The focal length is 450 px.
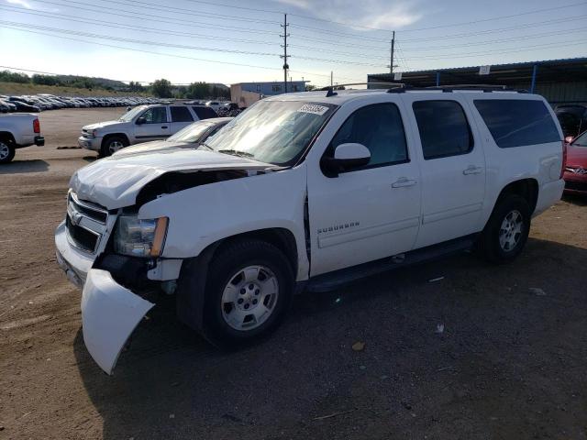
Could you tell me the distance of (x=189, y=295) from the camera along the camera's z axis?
318 centimetres

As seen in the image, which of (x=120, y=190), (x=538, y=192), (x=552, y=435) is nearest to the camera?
(x=552, y=435)

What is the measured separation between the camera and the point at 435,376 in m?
3.23

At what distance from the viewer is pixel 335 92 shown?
14.8 ft

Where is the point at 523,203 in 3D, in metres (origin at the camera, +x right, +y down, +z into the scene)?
(2.73, -0.19, 5.31)

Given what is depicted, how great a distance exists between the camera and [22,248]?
579cm

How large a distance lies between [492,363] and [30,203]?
328 inches

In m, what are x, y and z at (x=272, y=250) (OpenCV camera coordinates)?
(-0.16, 0.23, 3.42)

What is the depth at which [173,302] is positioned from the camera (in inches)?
170

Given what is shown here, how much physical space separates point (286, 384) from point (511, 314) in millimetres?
2353

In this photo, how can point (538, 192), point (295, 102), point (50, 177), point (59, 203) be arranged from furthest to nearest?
point (50, 177) > point (59, 203) > point (538, 192) > point (295, 102)

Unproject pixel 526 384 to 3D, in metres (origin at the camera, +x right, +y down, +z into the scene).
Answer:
(1.64, 1.16, 3.15)

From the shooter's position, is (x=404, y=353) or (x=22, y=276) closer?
(x=404, y=353)

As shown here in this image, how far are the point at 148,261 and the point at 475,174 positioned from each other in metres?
3.44

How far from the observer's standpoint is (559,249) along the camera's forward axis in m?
6.00

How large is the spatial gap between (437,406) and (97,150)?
14.5 metres

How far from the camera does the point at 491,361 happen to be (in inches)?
135

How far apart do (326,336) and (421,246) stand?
1.46 meters

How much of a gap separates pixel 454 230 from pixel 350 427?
8.88 feet

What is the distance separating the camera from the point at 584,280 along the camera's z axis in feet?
16.4

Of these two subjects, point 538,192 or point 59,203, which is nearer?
point 538,192

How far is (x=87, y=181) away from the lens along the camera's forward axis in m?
3.52

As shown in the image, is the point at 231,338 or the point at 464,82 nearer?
the point at 231,338
